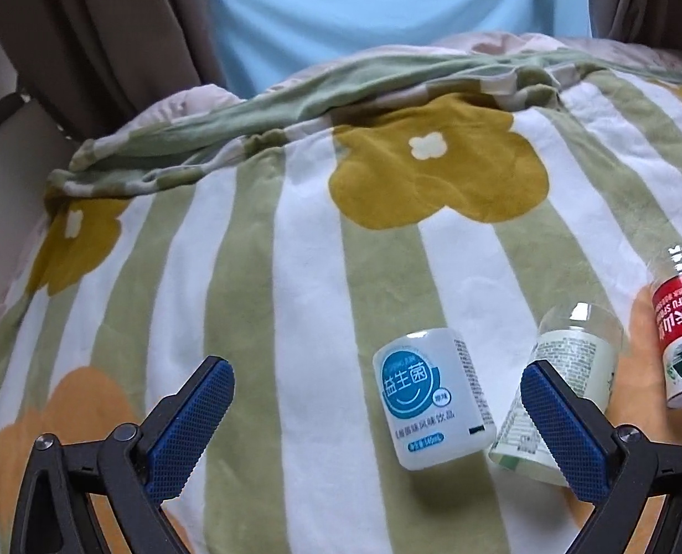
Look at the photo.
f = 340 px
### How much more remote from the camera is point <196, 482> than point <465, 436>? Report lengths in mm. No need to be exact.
63 mm.

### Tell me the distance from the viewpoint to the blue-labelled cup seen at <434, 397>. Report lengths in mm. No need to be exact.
170 mm.

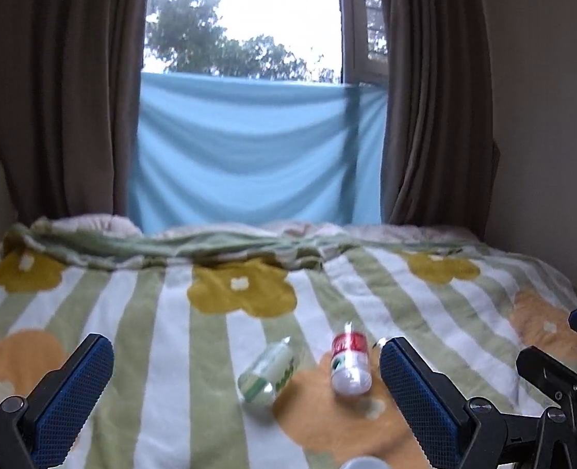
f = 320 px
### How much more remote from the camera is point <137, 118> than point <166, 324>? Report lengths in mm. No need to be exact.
446 mm.

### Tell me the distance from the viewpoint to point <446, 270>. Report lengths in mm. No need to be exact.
805 mm.

